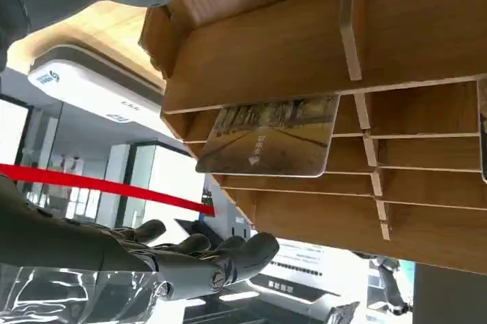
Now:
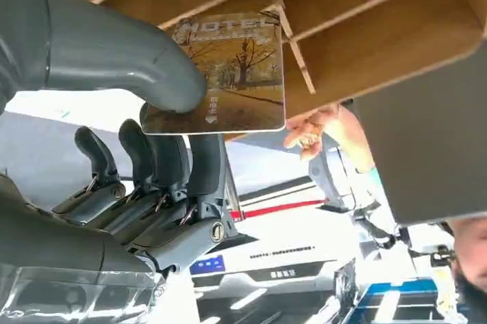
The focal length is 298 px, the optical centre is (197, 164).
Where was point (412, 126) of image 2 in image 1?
[476, 281]
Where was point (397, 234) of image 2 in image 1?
[412, 306]
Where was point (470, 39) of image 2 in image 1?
out of view
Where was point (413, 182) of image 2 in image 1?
out of view
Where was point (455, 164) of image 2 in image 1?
out of view
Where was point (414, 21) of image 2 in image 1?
out of view
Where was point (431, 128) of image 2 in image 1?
out of view
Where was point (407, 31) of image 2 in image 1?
out of view
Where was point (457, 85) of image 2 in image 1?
out of view
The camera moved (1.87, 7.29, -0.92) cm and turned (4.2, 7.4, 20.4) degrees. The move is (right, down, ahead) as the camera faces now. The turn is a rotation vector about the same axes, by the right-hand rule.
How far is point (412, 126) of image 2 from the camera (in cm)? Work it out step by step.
Same point in image 1: (476, 281)
Lens distortion: small
With the camera's turn undone = (476, 281) rotated by (-4.2, -7.4, -20.4) degrees = (439, 202)
Disparity in y = 202 - 126 = 76 px
Pixels from centre = 202 - 164 = 38 px
Depth = (focal length * move down - pixels from centre * move ahead) / disparity = (298 * 7.29 - 38 * (-0.92)) / 76 = (2172.42 - (-34.96)) / 76 = 2207.38 / 76 = 29.0 cm
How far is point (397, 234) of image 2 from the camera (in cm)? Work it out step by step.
Same point in image 1: (412, 306)
Lens distortion: small
With the camera's turn undone = (412, 306) rotated by (-4.2, -7.4, -20.4) degrees = (400, 246)
Disparity in y = 246 - 234 = 12 px
Pixels from centre = 246 - 164 = 82 px
Depth = (focal length * move down - pixels from centre * move ahead) / disparity = (298 * 7.29 - 82 * (-0.92)) / 12 = (2172.42 - (-75.44)) / 12 = 2247.86 / 12 = 187.3 cm
